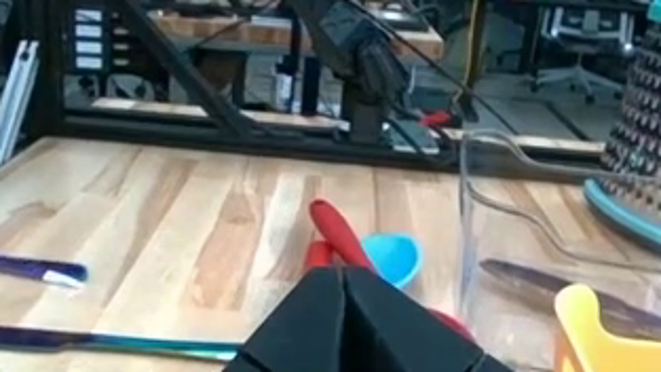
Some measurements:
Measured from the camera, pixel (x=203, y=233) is 22 inches away.
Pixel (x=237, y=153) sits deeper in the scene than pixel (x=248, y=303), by 11 inches.
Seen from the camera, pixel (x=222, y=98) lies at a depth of 30 inches.
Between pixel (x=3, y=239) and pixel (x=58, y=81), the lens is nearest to pixel (x=3, y=239).
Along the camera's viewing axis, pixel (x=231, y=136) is 30 inches out.
